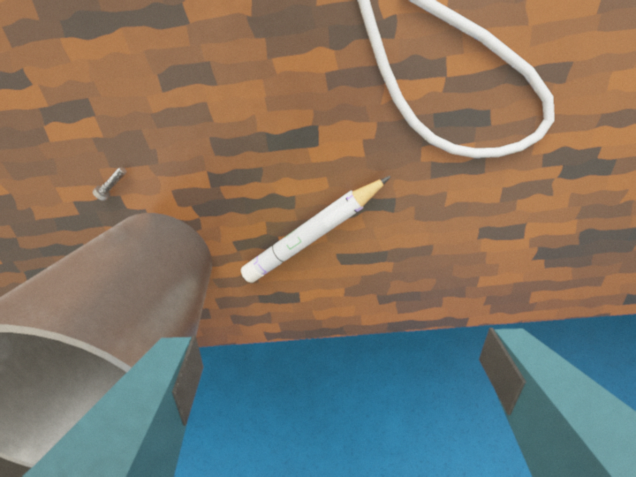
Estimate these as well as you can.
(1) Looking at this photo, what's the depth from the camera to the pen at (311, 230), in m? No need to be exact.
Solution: About 0.19 m.
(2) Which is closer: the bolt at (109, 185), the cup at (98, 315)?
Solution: The cup, by the look of it.
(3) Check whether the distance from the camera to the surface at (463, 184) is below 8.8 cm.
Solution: no
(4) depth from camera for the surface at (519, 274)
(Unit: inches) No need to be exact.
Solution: Maybe 8 in.
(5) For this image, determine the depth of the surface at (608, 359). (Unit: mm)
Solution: Depth: 594 mm.
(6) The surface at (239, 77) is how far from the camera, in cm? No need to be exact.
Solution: That's 16 cm.
